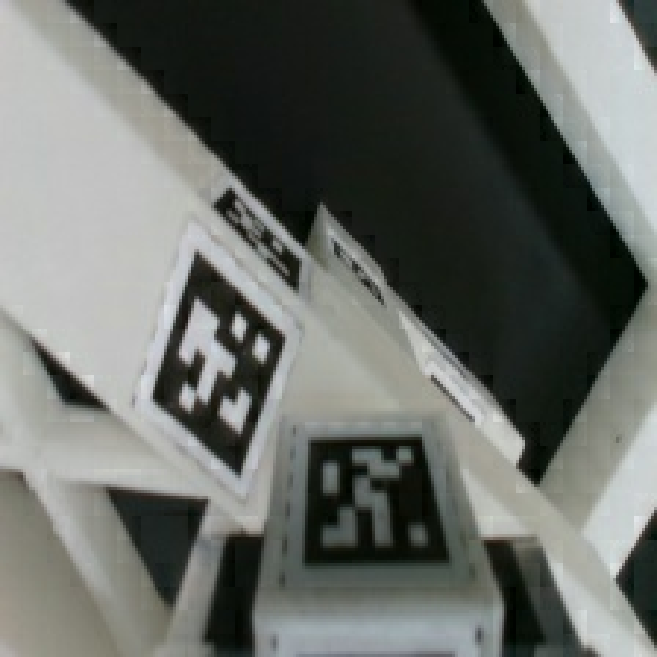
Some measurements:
### In this image, is point (268, 403) over 20 centimetres away from the camera?
nope

### Given point (450, 48) and point (63, 297), return the one closer to the camera.
point (63, 297)

### In this picture, how far from the camera is point (68, 192)? Say it as you would aloud.
ten centimetres

### Would you say point (16, 432) sits under 18 centimetres away from the camera?
yep

### Is point (156, 441) less than 5 centimetres out from the lens?
nope

### What's the depth of point (209, 265) in this frame? Say it as you would aloud.
ten centimetres

### How far is point (209, 265) to point (68, 192)? Say it as you would aloud.
three centimetres

